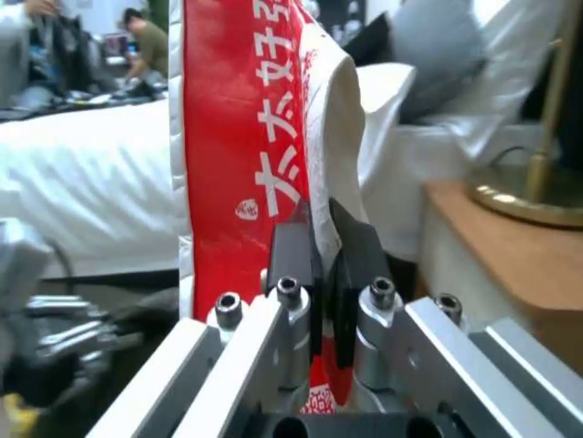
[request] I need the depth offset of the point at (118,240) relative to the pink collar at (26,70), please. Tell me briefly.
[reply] No pink collar in view, so I can't say.
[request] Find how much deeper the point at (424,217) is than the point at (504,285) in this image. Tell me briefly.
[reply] It's 35.6 centimeters farther away.
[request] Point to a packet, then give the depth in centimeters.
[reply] (243,121), 17.1 centimeters
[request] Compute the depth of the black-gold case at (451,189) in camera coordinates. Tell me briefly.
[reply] The camera can't see the black-gold case from here.
